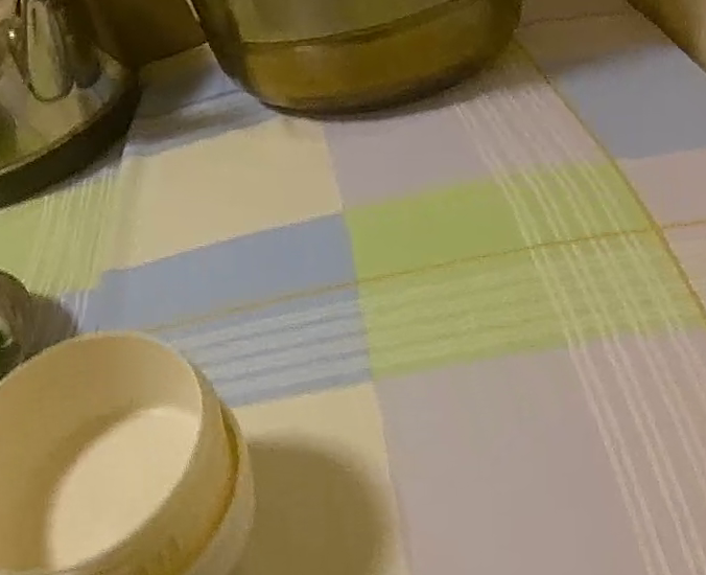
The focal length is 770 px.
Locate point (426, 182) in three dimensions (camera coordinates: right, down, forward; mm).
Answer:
(49, -70, 510)

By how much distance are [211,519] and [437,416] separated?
139 mm

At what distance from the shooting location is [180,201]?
571 millimetres

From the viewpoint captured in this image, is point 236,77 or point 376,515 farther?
point 236,77

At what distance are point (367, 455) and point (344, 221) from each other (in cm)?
18.5

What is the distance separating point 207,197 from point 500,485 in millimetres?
326

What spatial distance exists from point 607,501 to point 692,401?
6.9 centimetres

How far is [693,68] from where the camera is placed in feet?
1.809

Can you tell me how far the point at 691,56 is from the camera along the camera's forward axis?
0.583m

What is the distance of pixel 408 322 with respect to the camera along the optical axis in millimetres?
420

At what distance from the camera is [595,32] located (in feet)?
2.027

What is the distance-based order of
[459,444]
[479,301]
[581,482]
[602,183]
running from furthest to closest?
[602,183]
[479,301]
[459,444]
[581,482]

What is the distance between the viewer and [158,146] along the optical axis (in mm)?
644

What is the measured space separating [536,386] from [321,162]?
25.7cm

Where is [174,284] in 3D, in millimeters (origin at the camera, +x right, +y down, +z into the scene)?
(-114, -3, 497)

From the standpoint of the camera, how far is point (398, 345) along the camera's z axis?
0.408m

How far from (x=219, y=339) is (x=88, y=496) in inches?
5.56

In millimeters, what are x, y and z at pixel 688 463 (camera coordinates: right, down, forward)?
(151, 69, 318)

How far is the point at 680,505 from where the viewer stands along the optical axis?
0.304 meters

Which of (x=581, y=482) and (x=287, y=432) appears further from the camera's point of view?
(x=287, y=432)

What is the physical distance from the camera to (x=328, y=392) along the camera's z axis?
1.299 feet

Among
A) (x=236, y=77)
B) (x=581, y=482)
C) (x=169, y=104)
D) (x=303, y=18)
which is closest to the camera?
(x=581, y=482)

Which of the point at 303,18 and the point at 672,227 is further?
the point at 303,18
